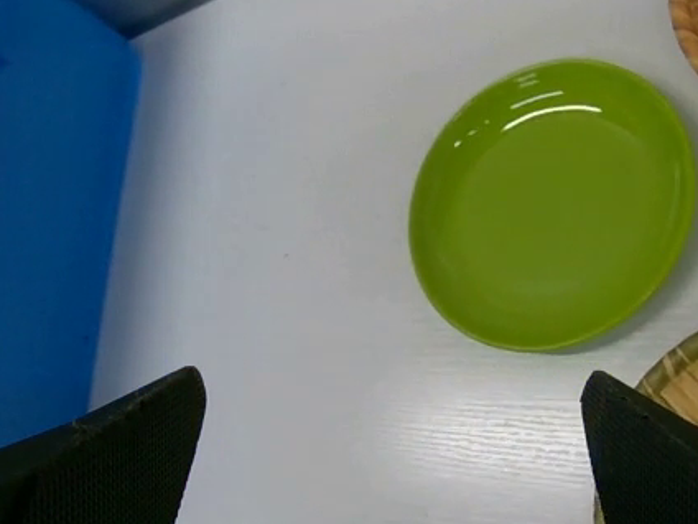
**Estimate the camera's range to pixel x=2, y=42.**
Estimated at 494 millimetres.

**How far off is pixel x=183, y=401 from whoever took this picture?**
I'd say 140 millimetres.

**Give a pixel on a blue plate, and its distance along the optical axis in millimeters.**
I can't spot any blue plate.

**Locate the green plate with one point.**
x=553, y=205

